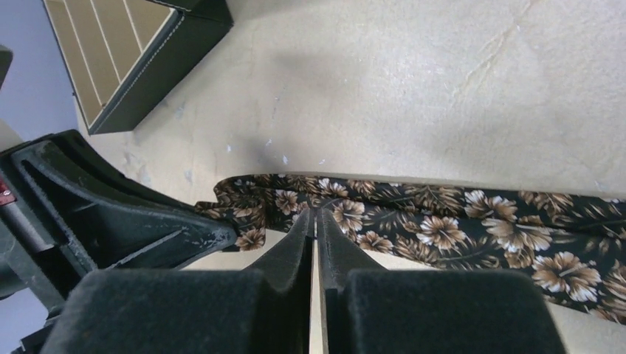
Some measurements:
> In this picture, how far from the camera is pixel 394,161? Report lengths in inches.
The camera is 7.8 in from pixel 394,161.
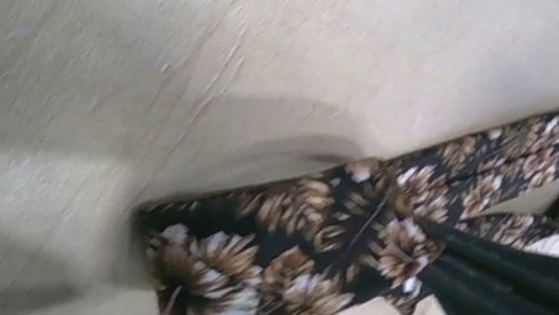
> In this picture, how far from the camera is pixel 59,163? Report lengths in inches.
The camera is 5.2 in from pixel 59,163.
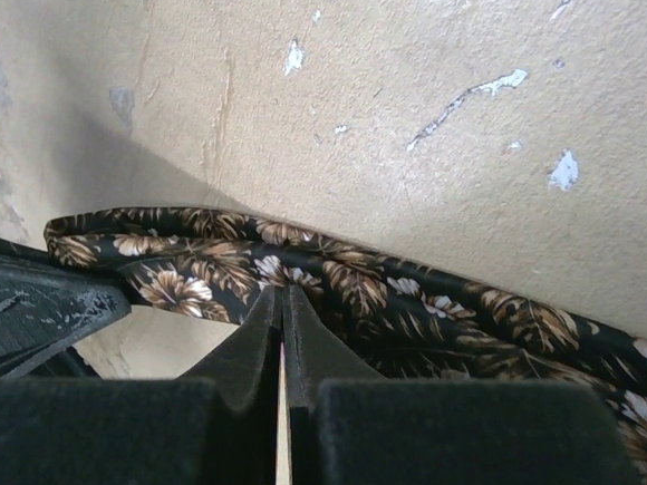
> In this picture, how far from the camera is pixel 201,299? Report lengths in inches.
The camera is 6.3 in from pixel 201,299.
